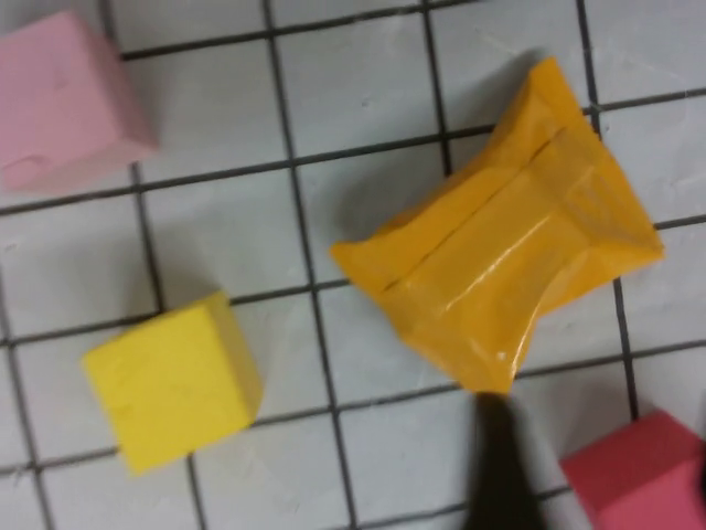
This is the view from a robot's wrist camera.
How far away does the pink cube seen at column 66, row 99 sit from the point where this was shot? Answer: 6.8 inches.
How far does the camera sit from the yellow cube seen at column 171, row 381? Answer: 7.0 inches.
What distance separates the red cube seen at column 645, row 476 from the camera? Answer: 7.5 inches.
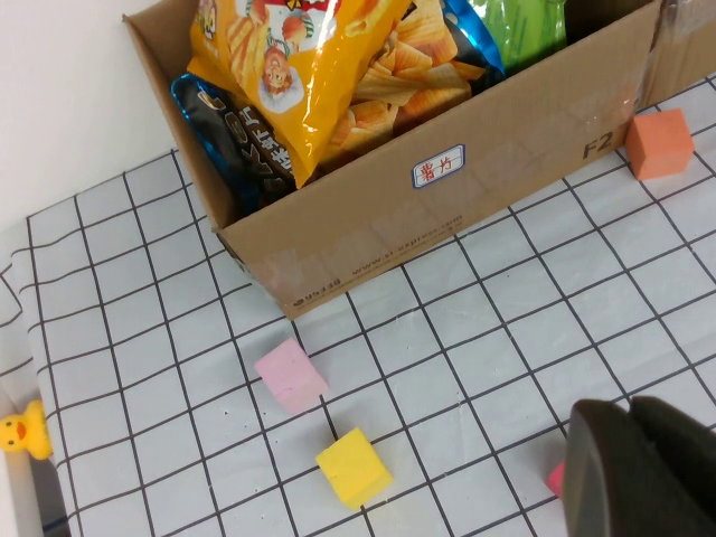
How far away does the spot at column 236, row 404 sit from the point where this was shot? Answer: 20.1 inches.
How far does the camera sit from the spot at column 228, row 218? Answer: 17.7 inches.
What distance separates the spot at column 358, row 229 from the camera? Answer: 17.9 inches.
